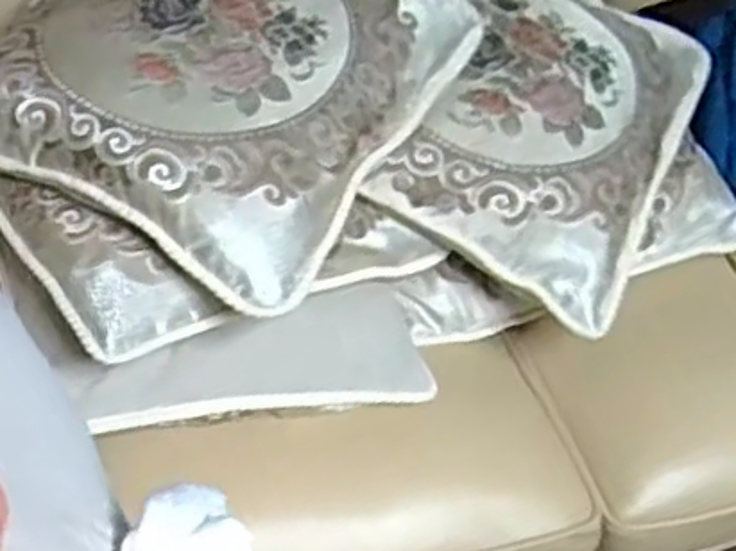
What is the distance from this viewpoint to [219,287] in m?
0.960

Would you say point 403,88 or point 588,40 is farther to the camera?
point 588,40

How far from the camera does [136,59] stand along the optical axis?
3.290ft

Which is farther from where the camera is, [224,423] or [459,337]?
[459,337]

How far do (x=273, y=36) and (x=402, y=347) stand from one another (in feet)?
1.188

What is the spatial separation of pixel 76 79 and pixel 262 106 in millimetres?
182

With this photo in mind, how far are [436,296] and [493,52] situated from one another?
271 mm

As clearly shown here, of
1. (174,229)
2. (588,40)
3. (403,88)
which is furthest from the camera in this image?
(588,40)

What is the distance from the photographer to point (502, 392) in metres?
1.266

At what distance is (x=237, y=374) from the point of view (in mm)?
1115

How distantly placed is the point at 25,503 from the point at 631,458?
918 mm

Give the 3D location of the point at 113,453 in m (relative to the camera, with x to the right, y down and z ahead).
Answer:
(-0.263, 0.185, 1.066)

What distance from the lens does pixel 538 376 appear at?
1271 millimetres

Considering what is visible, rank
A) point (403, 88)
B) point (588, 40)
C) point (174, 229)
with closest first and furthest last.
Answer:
point (174, 229), point (403, 88), point (588, 40)

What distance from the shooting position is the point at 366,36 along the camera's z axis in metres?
1.074

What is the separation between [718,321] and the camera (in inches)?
50.07

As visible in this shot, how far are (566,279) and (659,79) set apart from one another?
269 mm

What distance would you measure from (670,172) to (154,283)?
600mm

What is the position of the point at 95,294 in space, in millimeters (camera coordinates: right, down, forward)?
(-256, 17, 970)

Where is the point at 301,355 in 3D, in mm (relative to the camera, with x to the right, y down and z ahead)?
(-74, 85, 1135)

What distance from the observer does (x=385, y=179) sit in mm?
1132

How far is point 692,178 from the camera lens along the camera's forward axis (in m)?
1.274

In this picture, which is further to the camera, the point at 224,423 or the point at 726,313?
the point at 726,313
